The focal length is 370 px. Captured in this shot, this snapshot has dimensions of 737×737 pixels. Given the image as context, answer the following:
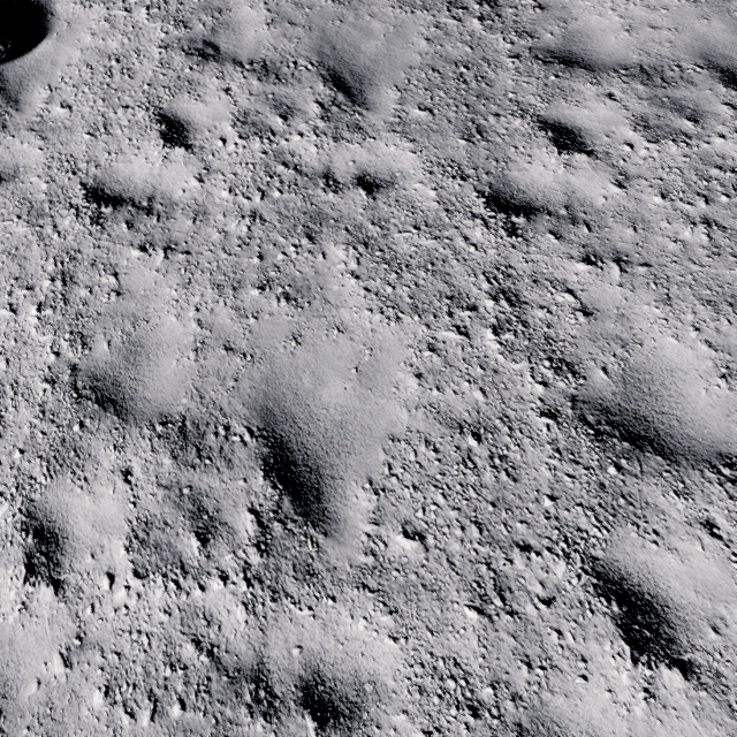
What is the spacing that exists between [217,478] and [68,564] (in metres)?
1.22

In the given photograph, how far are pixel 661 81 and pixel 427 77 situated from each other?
2437 millimetres

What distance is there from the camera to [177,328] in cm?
326

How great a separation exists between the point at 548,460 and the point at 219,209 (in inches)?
148

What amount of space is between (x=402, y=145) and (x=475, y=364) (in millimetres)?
2455

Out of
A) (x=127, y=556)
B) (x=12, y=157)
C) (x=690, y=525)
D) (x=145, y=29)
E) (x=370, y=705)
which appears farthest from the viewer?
(x=145, y=29)

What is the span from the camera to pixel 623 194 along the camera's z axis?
11.3 feet

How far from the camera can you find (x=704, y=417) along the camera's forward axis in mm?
2643

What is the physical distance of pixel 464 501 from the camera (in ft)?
8.57

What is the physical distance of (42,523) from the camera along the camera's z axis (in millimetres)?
2812

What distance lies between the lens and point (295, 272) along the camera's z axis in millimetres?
3396

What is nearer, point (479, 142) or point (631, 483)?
point (631, 483)

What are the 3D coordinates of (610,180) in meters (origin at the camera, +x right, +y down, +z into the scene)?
(2.30, -1.79, 3.50)

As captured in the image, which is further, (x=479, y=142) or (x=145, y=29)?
(x=145, y=29)

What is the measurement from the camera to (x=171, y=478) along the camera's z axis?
9.26 ft

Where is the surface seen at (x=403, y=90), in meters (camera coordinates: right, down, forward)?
(0.39, -3.05, 4.05)

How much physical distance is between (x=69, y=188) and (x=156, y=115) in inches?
48.8

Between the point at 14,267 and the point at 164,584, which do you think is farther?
the point at 14,267

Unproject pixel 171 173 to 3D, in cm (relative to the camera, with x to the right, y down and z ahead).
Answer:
(-209, -207, 390)

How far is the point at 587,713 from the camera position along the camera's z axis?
2150mm

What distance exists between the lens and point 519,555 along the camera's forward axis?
2.47 m

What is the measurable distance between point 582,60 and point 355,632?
5930 millimetres

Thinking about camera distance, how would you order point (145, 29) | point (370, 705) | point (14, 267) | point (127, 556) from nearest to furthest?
point (370, 705)
point (127, 556)
point (14, 267)
point (145, 29)
